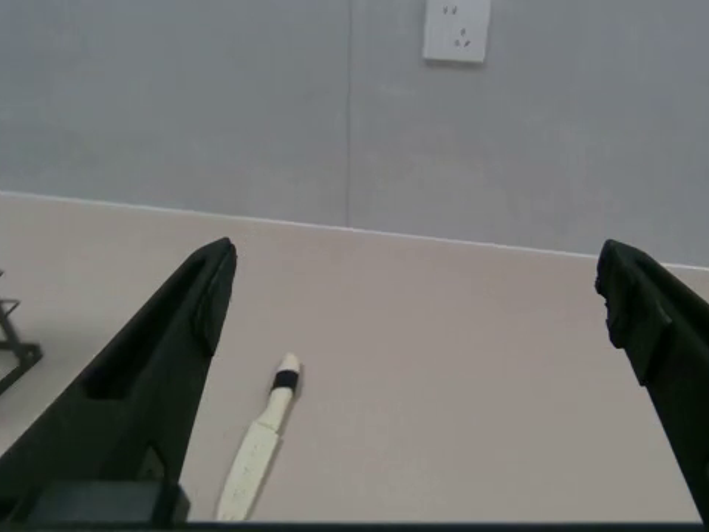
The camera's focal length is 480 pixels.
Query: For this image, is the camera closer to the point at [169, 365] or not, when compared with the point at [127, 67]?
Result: yes
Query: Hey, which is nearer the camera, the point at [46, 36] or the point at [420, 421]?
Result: the point at [420, 421]
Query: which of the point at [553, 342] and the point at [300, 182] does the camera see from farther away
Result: the point at [300, 182]
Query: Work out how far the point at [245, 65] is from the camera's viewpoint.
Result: 28.7 inches
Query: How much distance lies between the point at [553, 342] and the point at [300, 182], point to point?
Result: 18.8 inches
